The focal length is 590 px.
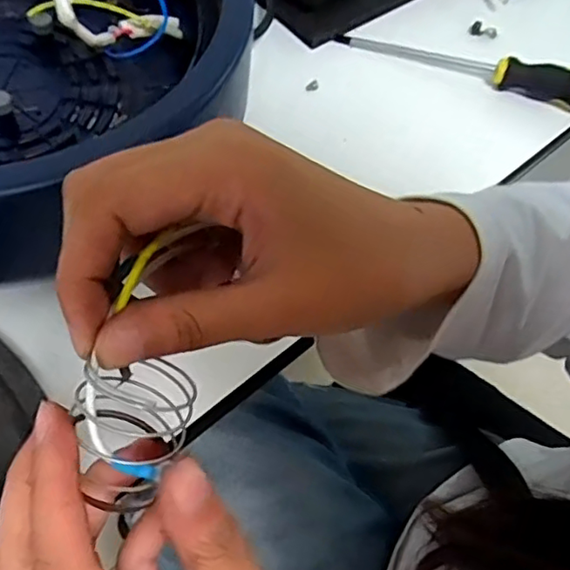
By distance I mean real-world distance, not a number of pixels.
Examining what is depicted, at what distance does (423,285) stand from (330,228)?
1.60 inches

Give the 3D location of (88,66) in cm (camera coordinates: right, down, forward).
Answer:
(-13.0, -14.0, 39.5)

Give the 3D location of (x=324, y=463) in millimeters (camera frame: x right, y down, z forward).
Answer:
(29, 137, 436)

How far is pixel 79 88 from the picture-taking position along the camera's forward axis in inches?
15.20

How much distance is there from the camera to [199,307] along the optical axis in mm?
164

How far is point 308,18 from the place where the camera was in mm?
469

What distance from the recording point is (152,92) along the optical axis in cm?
39.3

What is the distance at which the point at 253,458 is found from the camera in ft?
1.348

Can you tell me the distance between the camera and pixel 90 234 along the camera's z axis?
5.98 inches

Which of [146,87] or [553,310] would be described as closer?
[553,310]

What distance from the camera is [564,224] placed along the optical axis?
0.271 m

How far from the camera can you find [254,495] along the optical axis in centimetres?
39.9

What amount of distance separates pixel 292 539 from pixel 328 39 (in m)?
0.372

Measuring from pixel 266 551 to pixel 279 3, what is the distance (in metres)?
0.402

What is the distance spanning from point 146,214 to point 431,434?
1.259 ft

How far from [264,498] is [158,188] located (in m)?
0.303

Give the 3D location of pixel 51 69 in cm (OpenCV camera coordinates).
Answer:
(-15.4, -13.8, 39.3)

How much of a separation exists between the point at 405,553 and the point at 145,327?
0.305 m

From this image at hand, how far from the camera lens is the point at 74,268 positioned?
0.152 metres
